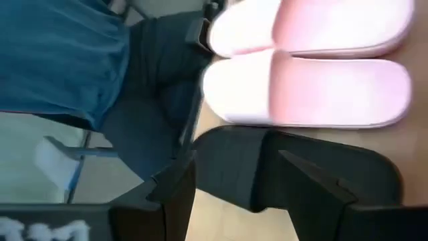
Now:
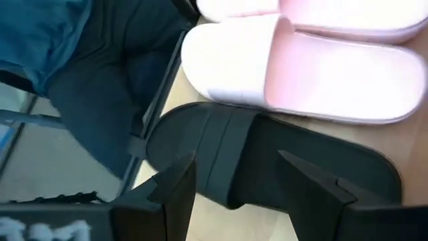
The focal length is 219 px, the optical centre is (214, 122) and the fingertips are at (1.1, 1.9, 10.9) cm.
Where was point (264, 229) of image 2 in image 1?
[289, 229]
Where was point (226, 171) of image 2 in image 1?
[247, 181]
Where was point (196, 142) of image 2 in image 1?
[223, 158]
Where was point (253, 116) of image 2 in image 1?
[264, 132]
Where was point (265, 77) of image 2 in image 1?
[268, 100]
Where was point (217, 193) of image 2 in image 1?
[241, 199]
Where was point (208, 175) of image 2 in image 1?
[235, 185]
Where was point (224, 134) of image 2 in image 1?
[242, 150]
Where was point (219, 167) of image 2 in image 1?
[241, 177]
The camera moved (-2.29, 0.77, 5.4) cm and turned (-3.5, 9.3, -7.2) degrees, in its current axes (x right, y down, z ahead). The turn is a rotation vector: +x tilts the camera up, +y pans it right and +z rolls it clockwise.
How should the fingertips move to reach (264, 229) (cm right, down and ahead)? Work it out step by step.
Match in image 1: (289, 229)
Lens distortion: small
Corrected for the turn = (289, 229) rotated by (3.5, -9.3, 7.2) degrees = (238, 215)
Shift in x = 238 - 264 = -26 px
Pixels from centre = 238 - 214 = 24 px
Depth = (focal length * move right - pixels from centre * move ahead) / shift = (219 * (-2.29) - 24 * 5.4) / (-26) = (-501.51 - 129.6) / (-26) = -631.11 / (-26) = 24.3 cm
Right of the camera = (x - centre x) * depth / focal length = (264 - 214) * 24.3 / 219 = 5.5 cm
Down from the camera = (y - centre y) * depth / focal length = (229 - 122) * 24.3 / 219 = 11.9 cm
From the fingertips = (right, down, depth) - fingertips = (5.5, 11.9, 24.3) - (1.1, 1.9, 10.9) = (4.4, 10.0, 13.4) cm
Between the fingers? no
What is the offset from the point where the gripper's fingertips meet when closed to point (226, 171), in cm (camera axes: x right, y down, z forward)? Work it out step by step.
Match in image 1: (247, 181)
Lens distortion: small
Corrected for the turn = (247, 181) rotated by (3.5, -9.3, 7.2) degrees = (204, 168)
Shift in x = 204 - 226 = -22 px
Pixels from centre = 204 - 214 = -10 px
Depth = (focal length * move right - pixels from centre * move ahead) / shift = (219 * (-2.29) - (-10) * 5.4) / (-22) = (-501.51 - (-54)) / (-22) = -447.51 / (-22) = 20.3 cm
Right of the camera = (x - centre x) * depth / focal length = (226 - 214) * 20.3 / 219 = 1.1 cm
Down from the camera = (y - centre y) * depth / focal length = (171 - 122) * 20.3 / 219 = 4.5 cm
From the fingertips = (right, down, depth) - fingertips = (1.1, 4.5, 20.3) - (1.1, 1.9, 10.9) = (0.0, 2.6, 9.4) cm
Between the fingers? no
